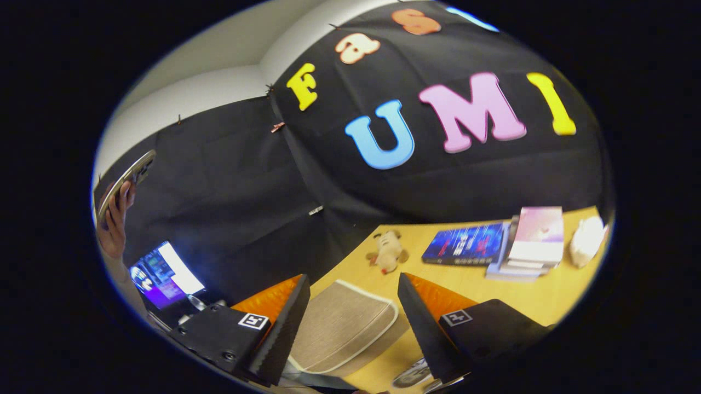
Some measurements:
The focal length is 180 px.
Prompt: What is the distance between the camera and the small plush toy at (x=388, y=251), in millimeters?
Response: approx. 650 millimeters

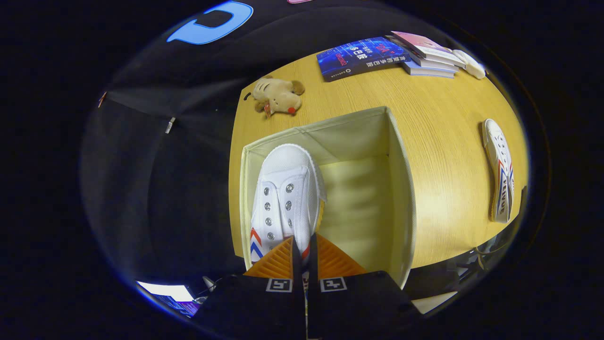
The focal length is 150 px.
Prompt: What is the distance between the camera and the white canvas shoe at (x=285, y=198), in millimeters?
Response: approx. 145 millimeters

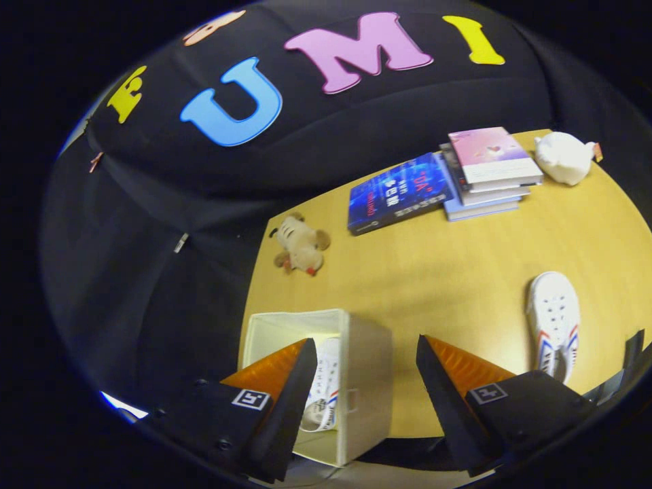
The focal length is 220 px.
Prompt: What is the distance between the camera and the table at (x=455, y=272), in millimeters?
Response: approx. 352 millimeters

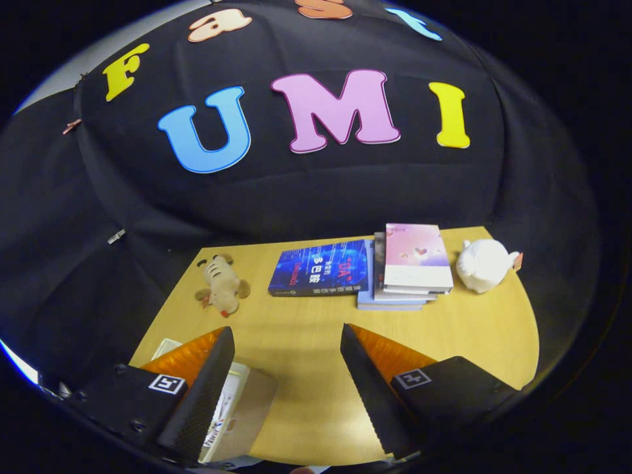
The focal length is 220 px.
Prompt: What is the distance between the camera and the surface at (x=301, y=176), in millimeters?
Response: approx. 679 millimeters

